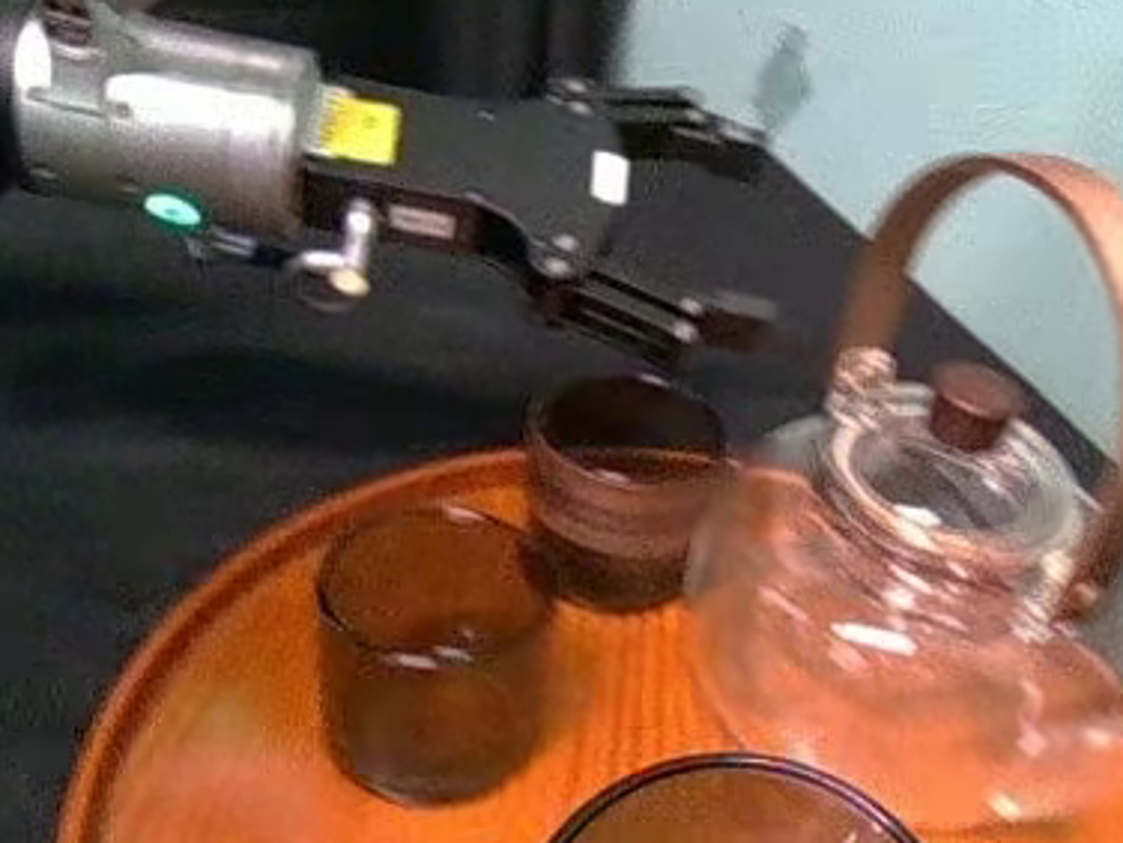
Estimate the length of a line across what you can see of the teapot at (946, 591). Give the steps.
Real span ≈ 18.8 cm
Edge pixels: (920, 174), (961, 827)
Span in the image = sqrt((961 - 920)^2 + (827 - 174)^2) = 654 px
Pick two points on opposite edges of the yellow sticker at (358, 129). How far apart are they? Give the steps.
Real span ≈ 2.3 cm
Edge pixels: (323, 123), (399, 138)
Span in the image = sqrt((399 - 323)^2 + (138 - 123)^2) = 77 px
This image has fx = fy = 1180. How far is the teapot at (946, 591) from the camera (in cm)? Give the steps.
Depth = focal length * real span / span in the image = 1180 * 18.8 / 654 = 33.9 cm
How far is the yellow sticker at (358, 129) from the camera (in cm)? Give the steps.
Depth = focal length * real span / span in the image = 1180 * 2.3 / 77 = 35.2 cm
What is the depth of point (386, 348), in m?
0.534
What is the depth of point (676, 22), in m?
0.956
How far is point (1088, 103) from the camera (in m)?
0.562
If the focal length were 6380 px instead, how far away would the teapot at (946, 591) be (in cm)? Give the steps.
Depth = focal length * real span / span in the image = 6380 * 18.8 / 654 = 183.4 cm
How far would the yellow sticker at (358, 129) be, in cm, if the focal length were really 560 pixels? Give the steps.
Depth = focal length * real span / span in the image = 560 * 2.3 / 77 = 16.7 cm
